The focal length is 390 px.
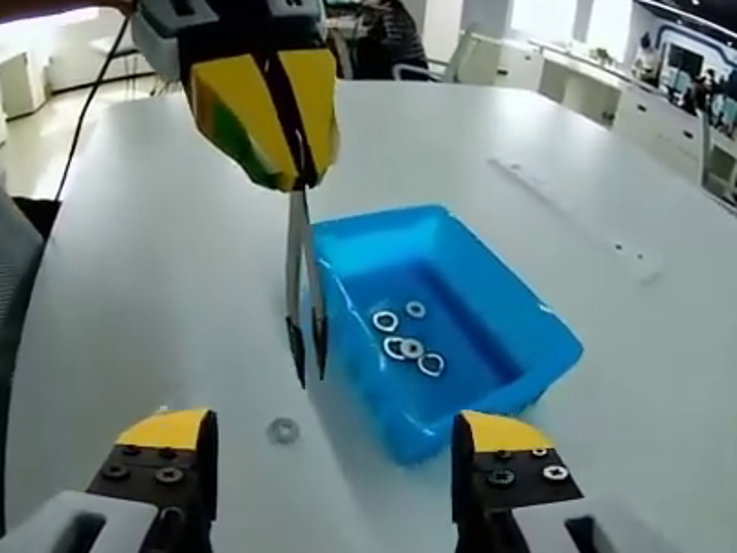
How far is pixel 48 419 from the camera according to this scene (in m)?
0.167

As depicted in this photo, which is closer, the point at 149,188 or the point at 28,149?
the point at 149,188

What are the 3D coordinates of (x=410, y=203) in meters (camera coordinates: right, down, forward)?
(0.046, -0.079, 0.413)

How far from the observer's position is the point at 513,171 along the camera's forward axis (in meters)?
0.515

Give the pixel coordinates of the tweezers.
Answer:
[294, 285]

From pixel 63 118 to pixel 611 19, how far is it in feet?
23.498

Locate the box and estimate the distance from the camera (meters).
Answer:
[521,346], 0.246 meters

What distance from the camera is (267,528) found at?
0.159 meters

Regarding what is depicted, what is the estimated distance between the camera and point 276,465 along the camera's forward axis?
0.187 metres

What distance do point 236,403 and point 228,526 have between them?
2.99 inches

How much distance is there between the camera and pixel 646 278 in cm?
35.9

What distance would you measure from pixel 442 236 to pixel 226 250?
180 millimetres

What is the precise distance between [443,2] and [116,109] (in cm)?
415.7

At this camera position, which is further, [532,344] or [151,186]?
[151,186]

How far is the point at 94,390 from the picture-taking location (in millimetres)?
193

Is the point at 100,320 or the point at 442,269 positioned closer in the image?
the point at 100,320

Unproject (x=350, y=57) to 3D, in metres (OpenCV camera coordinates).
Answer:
(-0.097, -1.364, 2.157)

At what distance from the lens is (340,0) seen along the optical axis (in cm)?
158.4

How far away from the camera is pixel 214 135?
0.114m
